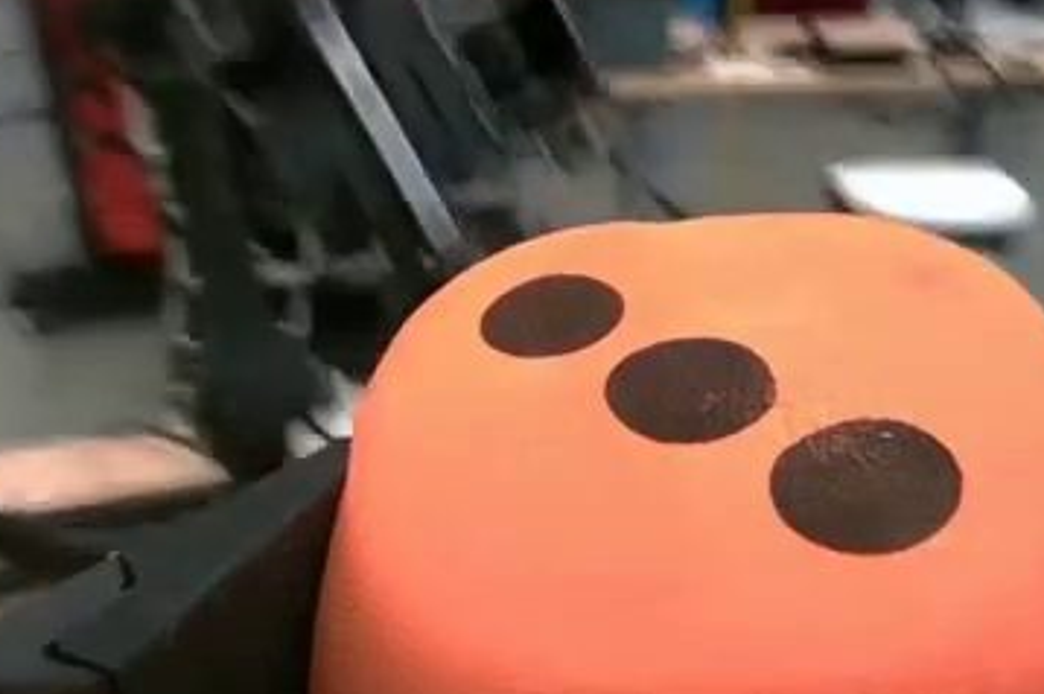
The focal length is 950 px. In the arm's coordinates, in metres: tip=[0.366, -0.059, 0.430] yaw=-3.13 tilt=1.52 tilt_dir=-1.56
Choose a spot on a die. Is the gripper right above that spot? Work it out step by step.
Die: pixel (742, 508)
Where the gripper would land: (704, 472)
Gap right in the picture ≈ 0.000 m
Gap up in the picture ≈ -0.030 m
Picture right, in the arm's axes = (cos(yaw), sin(yaw)) = (cos(-3.13), sin(-3.13)) = (-1.000, -0.012)
Picture up, in the arm's axes = (-sin(yaw), cos(yaw)) = (0.012, -1.000)
Move = gap right × picture right + gap up × picture up = 0.000 × (-1.000, -0.012) + (-0.030) × (0.012, -1.000) = (0.000, 0.030) m
Target = tip + move = (0.366, -0.059) + (0.000, 0.030) = (0.366, -0.029) m
Length of the move = √(0.000² + 0.030²) = 0.030 m
Lined up (within 0.02 m)? 0.030 ≥ 0.02, so no
